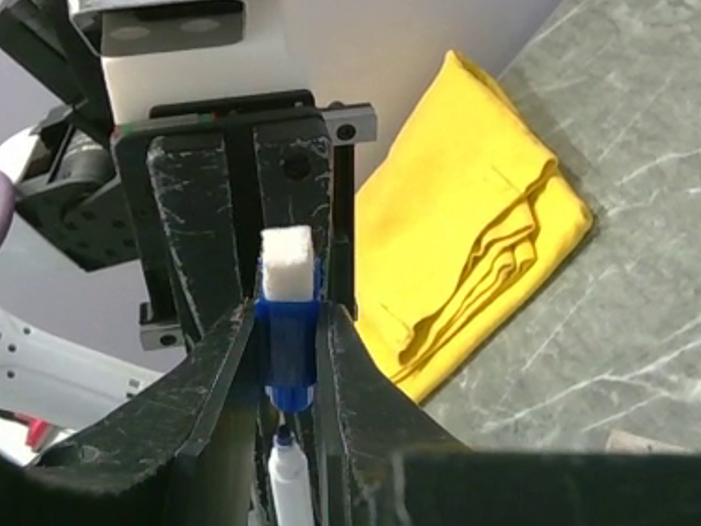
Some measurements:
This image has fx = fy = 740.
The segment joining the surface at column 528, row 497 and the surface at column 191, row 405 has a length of 0.065 m.
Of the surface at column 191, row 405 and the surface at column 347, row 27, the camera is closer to the surface at column 191, row 405.
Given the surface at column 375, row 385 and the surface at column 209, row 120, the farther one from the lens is the surface at column 209, row 120.
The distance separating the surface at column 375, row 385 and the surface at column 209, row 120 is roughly 0.130 m.
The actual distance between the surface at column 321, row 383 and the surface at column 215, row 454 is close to 0.026 m.
